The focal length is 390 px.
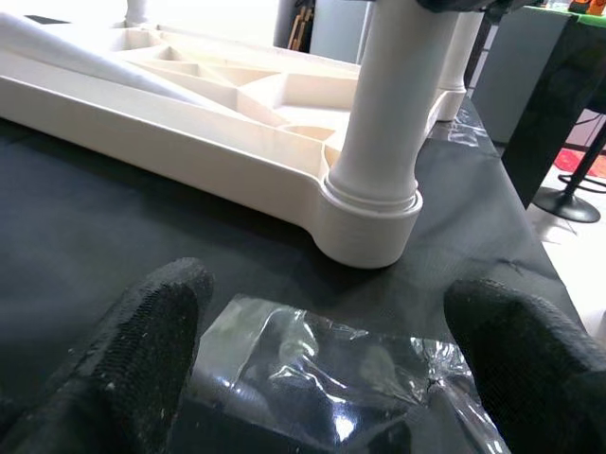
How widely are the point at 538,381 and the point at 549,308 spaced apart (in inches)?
0.56

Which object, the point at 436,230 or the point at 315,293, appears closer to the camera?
the point at 315,293

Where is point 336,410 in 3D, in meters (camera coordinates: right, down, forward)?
(0.011, 0.067, 0.139)

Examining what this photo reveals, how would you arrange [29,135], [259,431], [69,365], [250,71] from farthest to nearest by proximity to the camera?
[250,71] > [29,135] > [259,431] > [69,365]

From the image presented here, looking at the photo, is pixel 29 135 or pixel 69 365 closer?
pixel 69 365

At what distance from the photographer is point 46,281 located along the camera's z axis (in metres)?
0.175

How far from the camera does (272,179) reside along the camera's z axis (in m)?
0.231

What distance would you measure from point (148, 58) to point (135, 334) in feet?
1.402

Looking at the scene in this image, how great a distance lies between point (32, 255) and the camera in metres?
0.187

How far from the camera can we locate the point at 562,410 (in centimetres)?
6.3

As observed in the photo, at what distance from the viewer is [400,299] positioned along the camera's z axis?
0.197 meters

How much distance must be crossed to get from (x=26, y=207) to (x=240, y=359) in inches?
6.38

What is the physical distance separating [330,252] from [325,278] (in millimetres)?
18

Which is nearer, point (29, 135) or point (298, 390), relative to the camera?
point (298, 390)

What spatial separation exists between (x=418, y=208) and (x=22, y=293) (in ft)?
0.629

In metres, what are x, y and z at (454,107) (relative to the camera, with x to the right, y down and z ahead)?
(0.187, -0.149, 0.485)

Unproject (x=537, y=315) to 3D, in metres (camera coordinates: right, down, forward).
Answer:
(0.043, 0.017, 0.072)

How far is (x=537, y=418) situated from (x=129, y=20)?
65.3 cm

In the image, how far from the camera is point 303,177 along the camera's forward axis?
0.218 metres

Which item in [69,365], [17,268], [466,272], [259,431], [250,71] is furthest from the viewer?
[250,71]

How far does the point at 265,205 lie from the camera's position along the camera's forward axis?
24.0 cm

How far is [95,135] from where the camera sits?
27.2cm

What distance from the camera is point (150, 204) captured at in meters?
0.238
